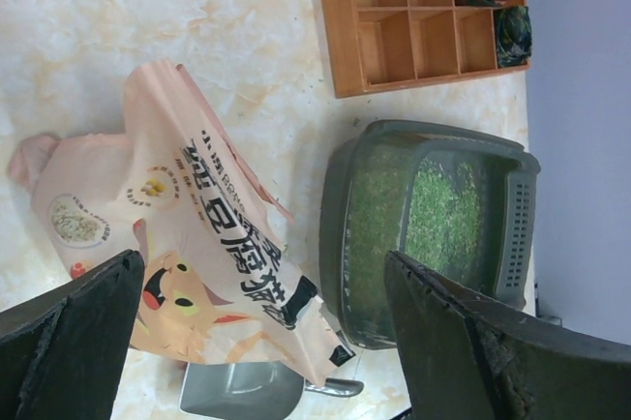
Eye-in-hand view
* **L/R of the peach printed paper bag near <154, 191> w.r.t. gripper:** Left.
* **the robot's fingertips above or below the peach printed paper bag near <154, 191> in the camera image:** Below.
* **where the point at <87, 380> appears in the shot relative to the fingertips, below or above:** Below.
